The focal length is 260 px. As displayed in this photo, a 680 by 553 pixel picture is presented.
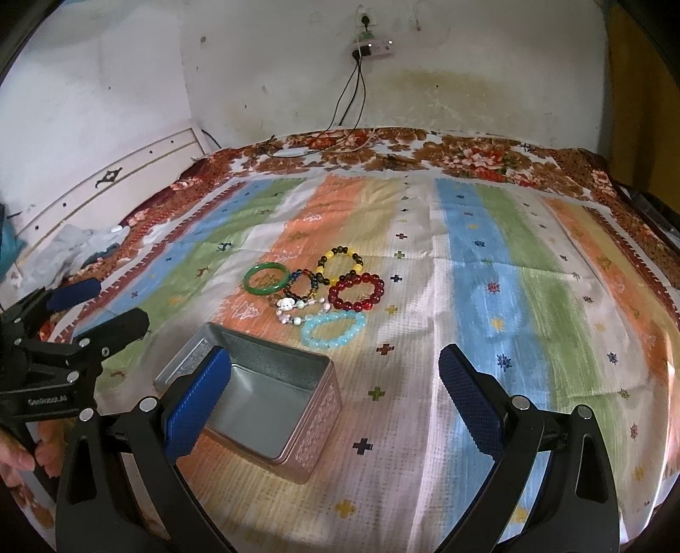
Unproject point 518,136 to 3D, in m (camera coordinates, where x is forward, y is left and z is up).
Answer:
(0.794, -0.765, 0.604)

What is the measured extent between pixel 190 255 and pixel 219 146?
3.394ft

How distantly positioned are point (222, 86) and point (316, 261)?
3.965 feet

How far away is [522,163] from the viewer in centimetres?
70.7

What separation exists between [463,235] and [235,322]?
0.40 m

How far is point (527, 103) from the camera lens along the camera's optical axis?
0.68 meters

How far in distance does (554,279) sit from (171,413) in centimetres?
48.2

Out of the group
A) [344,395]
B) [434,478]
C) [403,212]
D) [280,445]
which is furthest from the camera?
[403,212]

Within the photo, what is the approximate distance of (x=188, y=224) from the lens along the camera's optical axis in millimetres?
621

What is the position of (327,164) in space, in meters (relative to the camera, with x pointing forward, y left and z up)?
(0.860, 0.039, 0.400)

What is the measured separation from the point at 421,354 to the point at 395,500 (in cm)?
15.4

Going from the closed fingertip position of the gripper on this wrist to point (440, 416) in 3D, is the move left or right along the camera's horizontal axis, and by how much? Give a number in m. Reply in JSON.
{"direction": "right", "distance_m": 0.090}

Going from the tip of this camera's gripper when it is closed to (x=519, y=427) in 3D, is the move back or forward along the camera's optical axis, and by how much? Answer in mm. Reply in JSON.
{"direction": "back", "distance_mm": 77}

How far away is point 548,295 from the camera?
29.9cm

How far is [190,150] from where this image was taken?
42.30 inches

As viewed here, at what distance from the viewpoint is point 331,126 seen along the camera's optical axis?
40.11 inches

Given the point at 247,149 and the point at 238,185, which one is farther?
the point at 247,149

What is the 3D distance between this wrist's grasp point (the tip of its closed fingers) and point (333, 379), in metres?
0.07

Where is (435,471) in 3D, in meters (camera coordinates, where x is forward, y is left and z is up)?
(0.158, -0.078, -0.156)

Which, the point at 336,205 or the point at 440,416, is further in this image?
the point at 336,205

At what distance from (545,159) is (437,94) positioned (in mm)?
501

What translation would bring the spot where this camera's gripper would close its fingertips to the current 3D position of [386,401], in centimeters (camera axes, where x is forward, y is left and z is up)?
(9.2, -4.3, -7.7)

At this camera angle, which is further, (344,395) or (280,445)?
(344,395)

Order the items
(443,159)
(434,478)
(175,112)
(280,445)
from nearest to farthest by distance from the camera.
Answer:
(434,478) → (280,445) → (443,159) → (175,112)

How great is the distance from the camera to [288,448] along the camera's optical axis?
0.14 m

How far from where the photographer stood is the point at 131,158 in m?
0.77

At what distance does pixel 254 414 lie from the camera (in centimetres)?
22.3
